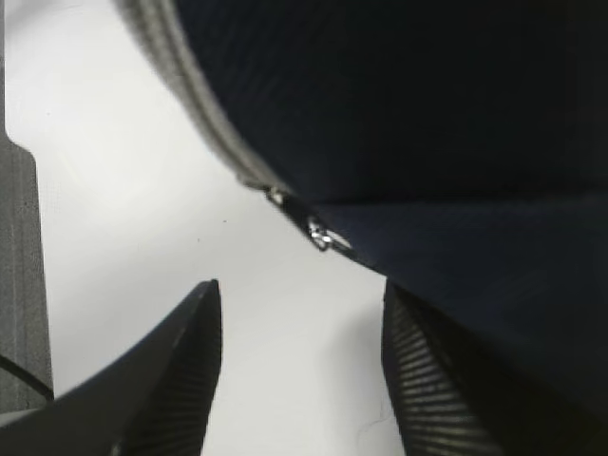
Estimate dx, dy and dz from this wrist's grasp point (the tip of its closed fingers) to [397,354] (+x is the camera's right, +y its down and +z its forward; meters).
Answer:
(0.021, 0.006, -0.018)

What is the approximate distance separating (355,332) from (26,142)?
11.24 inches

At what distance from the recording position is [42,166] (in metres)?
0.312

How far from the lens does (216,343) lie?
108mm

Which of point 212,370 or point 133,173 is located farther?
point 133,173

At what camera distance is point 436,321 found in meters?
0.093

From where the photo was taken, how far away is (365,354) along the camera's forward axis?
17.1cm

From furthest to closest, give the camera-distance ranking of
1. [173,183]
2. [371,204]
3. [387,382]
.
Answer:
[173,183], [387,382], [371,204]

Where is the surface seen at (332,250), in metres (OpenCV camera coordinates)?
(0.011, 0.017, 0.198)

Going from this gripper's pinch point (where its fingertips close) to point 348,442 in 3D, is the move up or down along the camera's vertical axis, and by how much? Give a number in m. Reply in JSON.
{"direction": "down", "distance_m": 0.053}

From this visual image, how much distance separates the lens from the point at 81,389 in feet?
0.237

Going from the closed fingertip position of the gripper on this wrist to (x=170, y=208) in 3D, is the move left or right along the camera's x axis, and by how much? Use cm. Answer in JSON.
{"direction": "left", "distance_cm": 7.1}

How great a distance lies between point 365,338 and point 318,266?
0.121 ft

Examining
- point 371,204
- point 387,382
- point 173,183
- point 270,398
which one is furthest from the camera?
point 173,183

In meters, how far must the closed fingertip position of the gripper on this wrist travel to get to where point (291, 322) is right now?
0.071

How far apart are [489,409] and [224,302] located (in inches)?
6.06

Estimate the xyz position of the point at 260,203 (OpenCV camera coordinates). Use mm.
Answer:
(-22, -3, 225)

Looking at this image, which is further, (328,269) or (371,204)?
(328,269)

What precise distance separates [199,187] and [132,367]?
174 millimetres

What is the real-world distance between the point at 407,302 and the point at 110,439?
6.3 cm

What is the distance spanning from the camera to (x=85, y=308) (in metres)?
0.235

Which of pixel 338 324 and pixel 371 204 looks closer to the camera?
pixel 371 204

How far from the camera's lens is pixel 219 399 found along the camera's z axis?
0.608 ft

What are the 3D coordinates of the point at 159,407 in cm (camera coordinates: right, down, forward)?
(-2.2, 2.9, 7.0)

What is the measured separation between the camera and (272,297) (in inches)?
7.80

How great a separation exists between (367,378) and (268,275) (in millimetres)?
62

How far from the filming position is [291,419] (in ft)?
0.561
